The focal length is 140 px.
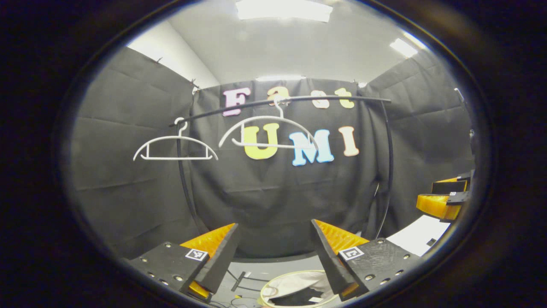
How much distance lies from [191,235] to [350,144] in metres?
1.73

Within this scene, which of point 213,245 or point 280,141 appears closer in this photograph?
point 213,245

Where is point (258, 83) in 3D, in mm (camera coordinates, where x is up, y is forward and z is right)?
(912, 1315, -160)

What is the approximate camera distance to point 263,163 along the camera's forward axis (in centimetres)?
116.0

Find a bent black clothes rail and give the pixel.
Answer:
(307, 98)

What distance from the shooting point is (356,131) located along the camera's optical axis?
43.95 inches

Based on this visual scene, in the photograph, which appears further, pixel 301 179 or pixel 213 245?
pixel 301 179

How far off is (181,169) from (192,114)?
1070mm

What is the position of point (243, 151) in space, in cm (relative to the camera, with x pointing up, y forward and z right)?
(4.0, 117.8, -26.2)

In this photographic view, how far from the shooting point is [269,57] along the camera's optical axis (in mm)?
1981

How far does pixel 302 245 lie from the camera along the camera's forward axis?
3.673 feet

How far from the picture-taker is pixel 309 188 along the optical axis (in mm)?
1146

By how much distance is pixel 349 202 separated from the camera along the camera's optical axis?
3.792ft

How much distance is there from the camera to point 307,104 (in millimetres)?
1165

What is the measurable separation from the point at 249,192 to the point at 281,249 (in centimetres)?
81.5

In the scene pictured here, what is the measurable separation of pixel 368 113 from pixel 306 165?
36.24 inches

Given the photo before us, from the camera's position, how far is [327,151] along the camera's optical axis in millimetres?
1129
